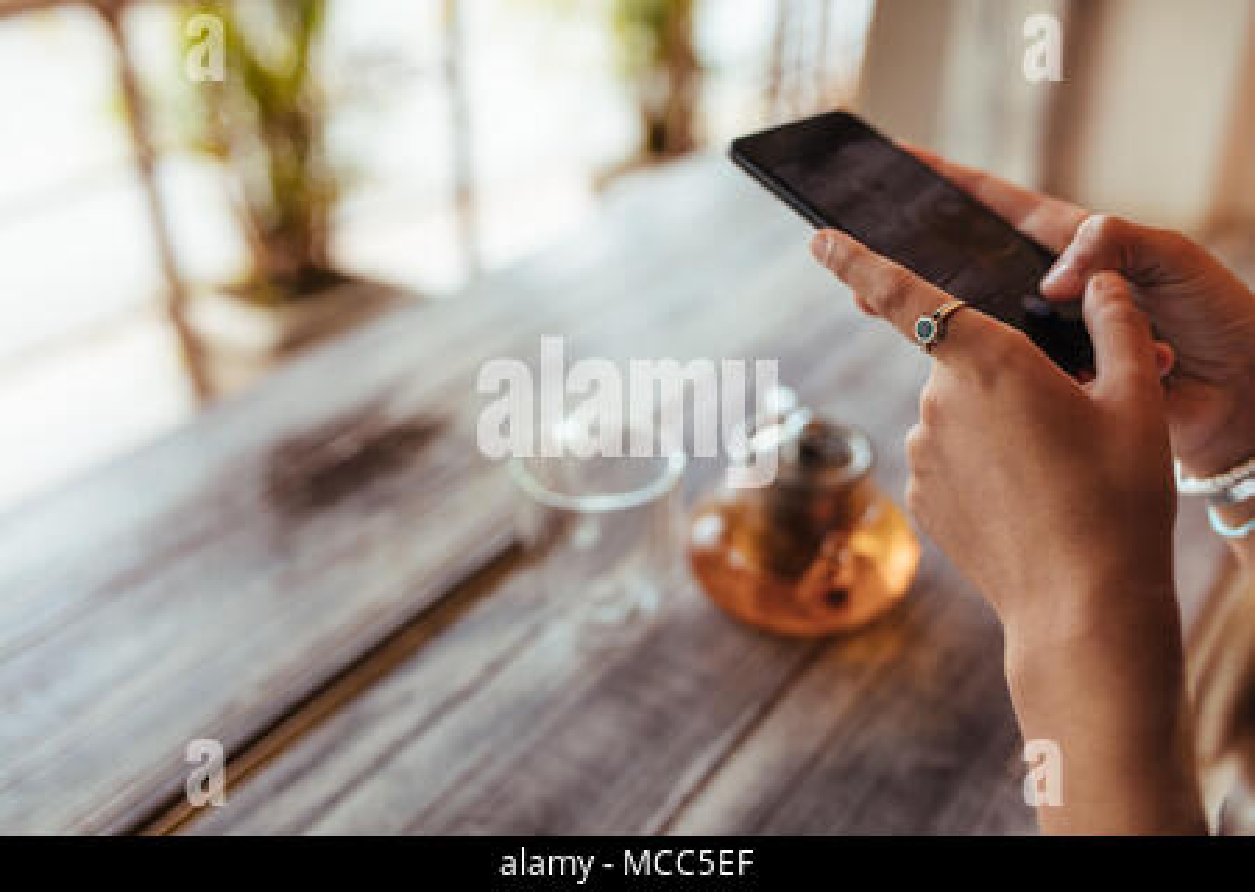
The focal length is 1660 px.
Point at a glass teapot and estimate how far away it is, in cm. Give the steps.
Position in the image: (804, 533)
Edge pixels: (790, 391), (801, 634)
Size in pixels = √((801 − 790)² + (634 − 391)²) = 243 px
Real size ≈ 10.8 cm
Distance = focal length × real size / size in pixels = 1660 × 10.8 / 243 = 73.8 cm
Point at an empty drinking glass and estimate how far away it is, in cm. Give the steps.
Position in the image: (601, 536)
Edge pixels: (587, 458), (620, 642)
Size in pixels = √((620 − 587)² + (642 − 458)²) = 187 px
Real size ≈ 8.6 cm
Distance = focal length × real size / size in pixels = 1660 × 8.6 / 187 = 76.3 cm
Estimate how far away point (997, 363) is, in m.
0.583
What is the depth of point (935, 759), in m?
0.681
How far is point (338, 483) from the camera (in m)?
0.839
